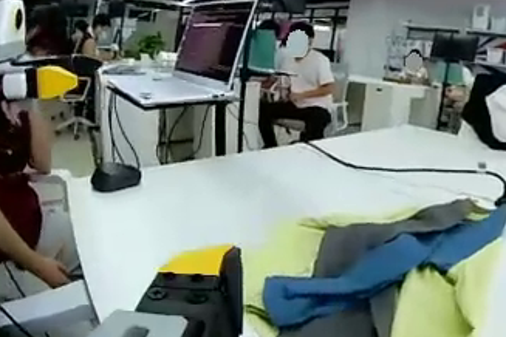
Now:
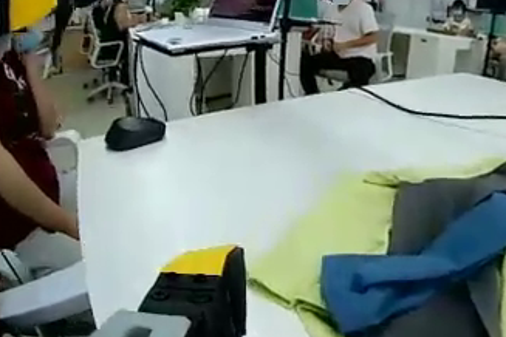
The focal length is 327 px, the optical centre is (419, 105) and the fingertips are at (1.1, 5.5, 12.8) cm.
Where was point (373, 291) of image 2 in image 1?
[297, 299]
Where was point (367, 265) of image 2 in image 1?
[295, 282]
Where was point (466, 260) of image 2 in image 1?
[370, 282]
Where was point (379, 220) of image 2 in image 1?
[309, 253]
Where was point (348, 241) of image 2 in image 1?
[285, 267]
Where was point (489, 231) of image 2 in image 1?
[394, 262]
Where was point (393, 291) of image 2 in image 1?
[312, 300]
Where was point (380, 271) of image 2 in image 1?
[304, 287]
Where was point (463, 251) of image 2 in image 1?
[369, 276]
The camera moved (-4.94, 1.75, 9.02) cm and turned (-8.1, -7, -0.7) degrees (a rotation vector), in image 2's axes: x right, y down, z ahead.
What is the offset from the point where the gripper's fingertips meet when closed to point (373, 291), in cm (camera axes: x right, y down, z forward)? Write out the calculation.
In image 1: (297, 299)
Lens distortion: too large to triangulate
Depth by eye ≈ 17.9 cm
Right of the camera ≈ -2.9 cm
Down from the camera ≈ 11.7 cm
From the fingertips = (right, down, depth) − fingertips = (-2.9, 11.7, 17.9) − (1.1, 5.5, 12.8) = (-4.0, 6.2, 5.1) cm
Between the fingers? no
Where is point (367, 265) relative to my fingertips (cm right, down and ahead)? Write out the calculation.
In image 1: (295, 282)
Lens distortion: too large to triangulate
Depth by eye ≈ 19.9 cm
Right of the camera ≈ -3.5 cm
Down from the camera ≈ 10.8 cm
From the fingertips = (right, down, depth) − fingertips = (-3.5, 10.8, 19.9) − (1.1, 5.5, 12.8) = (-4.6, 5.3, 7.1) cm
Between the fingers? no
